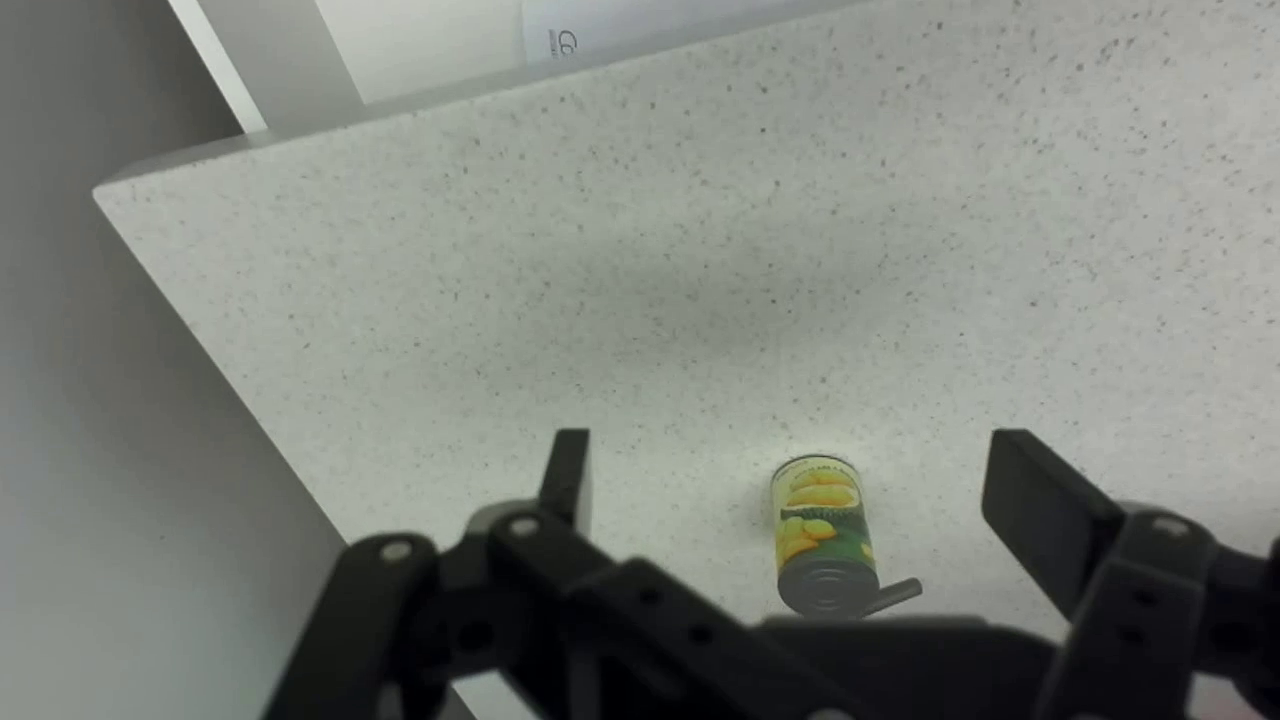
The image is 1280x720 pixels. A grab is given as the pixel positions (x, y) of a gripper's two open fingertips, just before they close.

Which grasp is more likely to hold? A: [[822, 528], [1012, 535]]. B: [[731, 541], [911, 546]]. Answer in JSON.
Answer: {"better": "B", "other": "finger_hits_object"}

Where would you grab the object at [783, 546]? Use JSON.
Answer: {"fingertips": [[753, 549], [897, 517]]}

